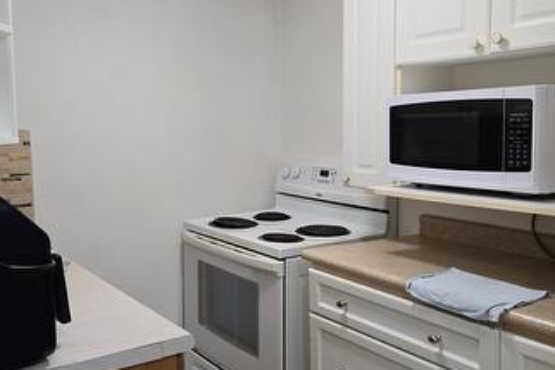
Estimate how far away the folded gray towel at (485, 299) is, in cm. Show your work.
Opposite edges: (406, 285), (548, 295)
Physical size ≈ 39.5 cm
Size in the image = √((548 - 406)² + (295 - 285)²) = 142 px
Focal length ≈ 550 px
Distance = focal length × physical size / size in the image = 550 × 39.5 / 142 = 153.0 cm
